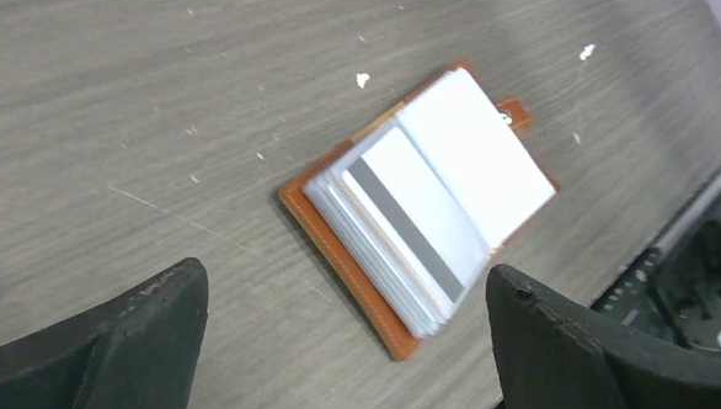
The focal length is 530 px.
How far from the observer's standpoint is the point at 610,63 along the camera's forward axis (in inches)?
17.70

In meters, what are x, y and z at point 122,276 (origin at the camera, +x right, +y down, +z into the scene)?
(-0.094, 0.028, 0.207)

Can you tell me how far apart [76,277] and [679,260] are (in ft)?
1.319

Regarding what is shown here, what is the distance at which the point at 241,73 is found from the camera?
0.858 ft

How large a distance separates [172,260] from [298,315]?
0.061 meters

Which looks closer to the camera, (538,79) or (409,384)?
(409,384)

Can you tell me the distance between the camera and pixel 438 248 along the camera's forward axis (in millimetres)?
267

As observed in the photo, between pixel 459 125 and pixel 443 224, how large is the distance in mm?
65

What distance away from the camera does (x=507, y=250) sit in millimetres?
322

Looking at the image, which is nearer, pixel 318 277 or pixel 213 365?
pixel 213 365

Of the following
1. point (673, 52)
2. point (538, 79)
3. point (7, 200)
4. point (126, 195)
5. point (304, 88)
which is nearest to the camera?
point (7, 200)

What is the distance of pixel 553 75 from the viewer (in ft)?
1.312

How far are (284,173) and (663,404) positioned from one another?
0.692 feet

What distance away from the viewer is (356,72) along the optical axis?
300mm

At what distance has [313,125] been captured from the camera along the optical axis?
0.274m

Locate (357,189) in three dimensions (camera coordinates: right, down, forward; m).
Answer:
(-0.002, -0.007, 0.249)

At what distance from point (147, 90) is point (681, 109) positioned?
0.470 metres

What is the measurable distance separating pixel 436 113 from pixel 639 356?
0.234 m

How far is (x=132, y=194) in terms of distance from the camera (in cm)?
21.8

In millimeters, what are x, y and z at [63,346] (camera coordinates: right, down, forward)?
(-47, 23, 83)

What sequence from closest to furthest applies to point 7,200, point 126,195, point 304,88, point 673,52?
point 7,200 < point 126,195 < point 304,88 < point 673,52

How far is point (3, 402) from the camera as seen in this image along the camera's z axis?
61 mm

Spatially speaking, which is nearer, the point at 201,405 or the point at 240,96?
the point at 201,405
